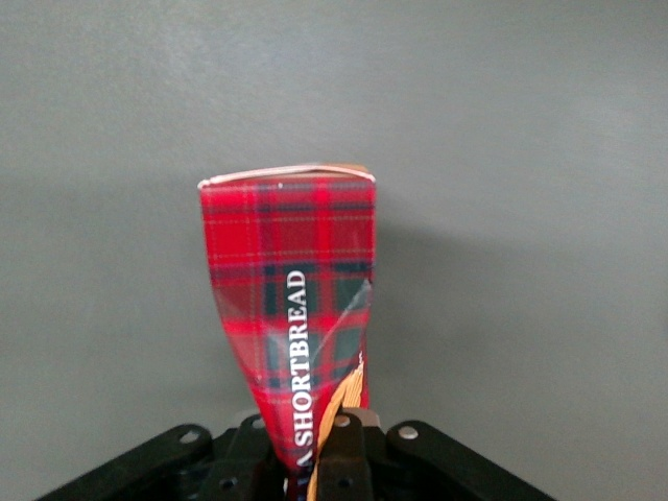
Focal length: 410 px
1. how far away is the box from the camera in this shot
[cm] No need to be exact. Leave out the unit.
9
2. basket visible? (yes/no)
no
